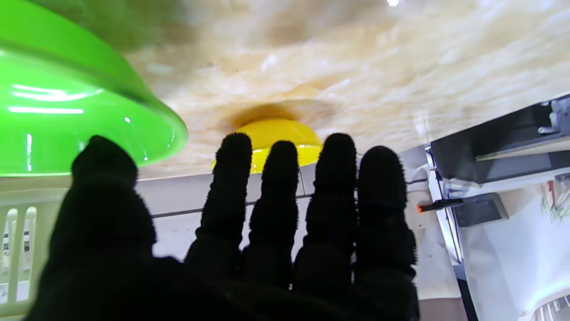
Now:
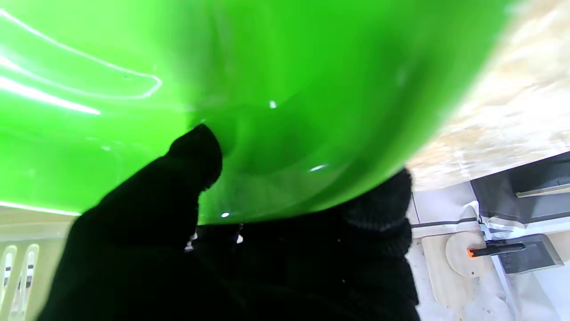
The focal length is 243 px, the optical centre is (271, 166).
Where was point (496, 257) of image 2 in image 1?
[443, 212]
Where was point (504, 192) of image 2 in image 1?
[465, 156]
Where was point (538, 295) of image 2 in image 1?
[484, 245]
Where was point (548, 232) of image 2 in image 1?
[500, 191]
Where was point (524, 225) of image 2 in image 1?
[480, 185]
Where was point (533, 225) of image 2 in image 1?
[487, 185]
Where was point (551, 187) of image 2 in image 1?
[505, 150]
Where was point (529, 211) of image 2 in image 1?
[486, 172]
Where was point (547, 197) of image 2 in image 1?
[502, 160]
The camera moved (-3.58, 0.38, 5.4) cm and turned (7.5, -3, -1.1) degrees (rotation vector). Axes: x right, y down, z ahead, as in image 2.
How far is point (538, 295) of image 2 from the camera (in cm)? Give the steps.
Match in image 1: (484, 245)
Lens distortion: too large to triangulate
Depth by eye ~ 101.1 cm
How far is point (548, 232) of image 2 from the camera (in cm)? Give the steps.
Match in image 1: (500, 191)
Lens distortion: too large to triangulate
Depth by eye ~ 109.1 cm
